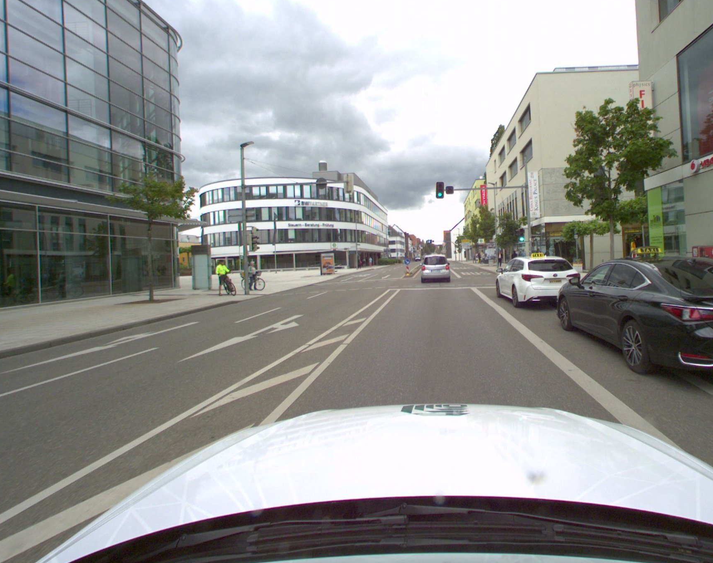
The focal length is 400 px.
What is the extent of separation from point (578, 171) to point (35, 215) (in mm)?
21630

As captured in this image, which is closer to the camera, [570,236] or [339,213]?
[570,236]

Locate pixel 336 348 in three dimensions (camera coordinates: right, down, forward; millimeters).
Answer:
(-271, 1091, 7069)

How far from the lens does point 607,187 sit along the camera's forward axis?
13238 mm

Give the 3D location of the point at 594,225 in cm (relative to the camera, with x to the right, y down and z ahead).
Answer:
(1556, -356, 2381)

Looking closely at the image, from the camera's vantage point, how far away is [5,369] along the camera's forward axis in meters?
8.08

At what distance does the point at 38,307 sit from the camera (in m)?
19.2

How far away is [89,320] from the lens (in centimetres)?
1407

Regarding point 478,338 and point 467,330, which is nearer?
point 478,338

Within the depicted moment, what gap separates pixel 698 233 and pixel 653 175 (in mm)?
3410

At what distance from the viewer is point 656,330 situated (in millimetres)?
4125

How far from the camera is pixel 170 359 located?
7.32 metres

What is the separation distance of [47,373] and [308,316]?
5276mm

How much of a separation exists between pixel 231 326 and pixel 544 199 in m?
25.8

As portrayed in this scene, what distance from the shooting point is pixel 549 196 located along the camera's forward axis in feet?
93.3

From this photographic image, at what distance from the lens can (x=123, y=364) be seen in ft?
24.3

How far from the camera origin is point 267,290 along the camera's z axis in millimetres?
24428

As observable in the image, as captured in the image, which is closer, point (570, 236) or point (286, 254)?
point (570, 236)

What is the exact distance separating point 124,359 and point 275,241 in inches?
2091

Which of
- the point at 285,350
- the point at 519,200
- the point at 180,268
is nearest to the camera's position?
the point at 285,350

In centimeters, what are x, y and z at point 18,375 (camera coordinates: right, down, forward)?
(-516, 141, 754)

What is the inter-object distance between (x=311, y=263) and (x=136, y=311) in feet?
170

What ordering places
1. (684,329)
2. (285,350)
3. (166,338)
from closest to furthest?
(684,329) → (285,350) → (166,338)
